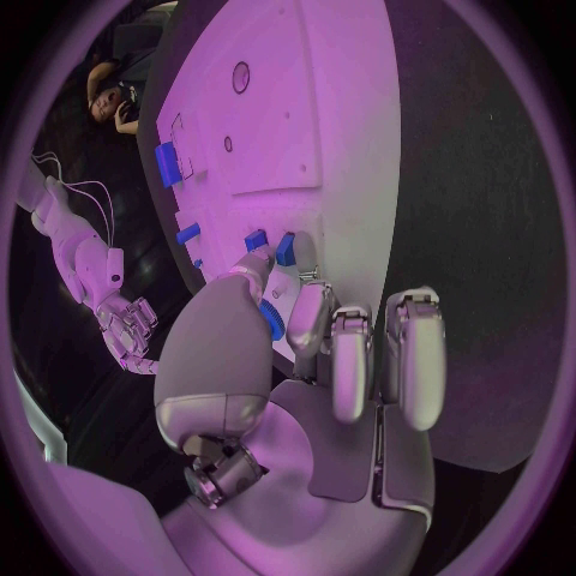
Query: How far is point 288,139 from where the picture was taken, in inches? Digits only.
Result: 3.7
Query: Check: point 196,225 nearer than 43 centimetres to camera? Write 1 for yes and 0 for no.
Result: 1
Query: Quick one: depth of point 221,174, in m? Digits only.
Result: 0.156
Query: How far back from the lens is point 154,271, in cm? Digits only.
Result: 89.5
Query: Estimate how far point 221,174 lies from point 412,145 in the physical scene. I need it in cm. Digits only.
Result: 17.7
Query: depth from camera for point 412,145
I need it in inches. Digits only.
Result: 2.3
